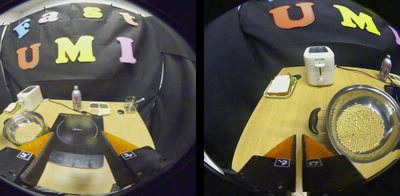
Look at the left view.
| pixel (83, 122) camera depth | 44 centimeters |
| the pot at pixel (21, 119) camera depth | 35 centimeters |
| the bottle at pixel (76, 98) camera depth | 56 centimeters |
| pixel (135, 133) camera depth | 43 centimeters |
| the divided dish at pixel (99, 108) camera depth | 64 centimeters |
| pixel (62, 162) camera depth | 22 centimeters |
